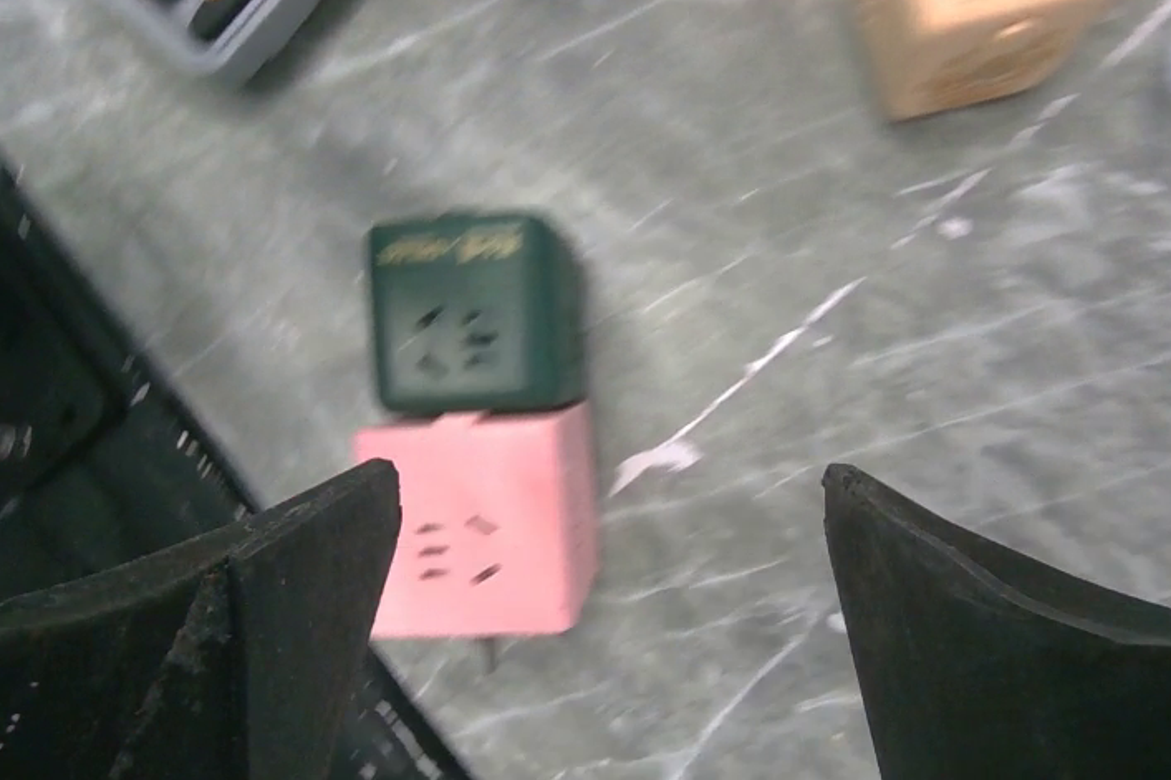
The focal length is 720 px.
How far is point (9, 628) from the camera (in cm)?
6.0
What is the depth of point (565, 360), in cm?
21.8
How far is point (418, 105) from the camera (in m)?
0.27
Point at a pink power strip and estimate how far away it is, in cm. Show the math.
Pixel: (492, 567)
Endpoints: (470, 414), (487, 635)
Size in the image = sqrt((487 - 470)**2 + (635 - 414)**2) = 222 px
Real size ~ 6.1 cm
Distance from the camera = focal length * real size / size in the image = 720 * 6.1 / 222 = 19.8 cm
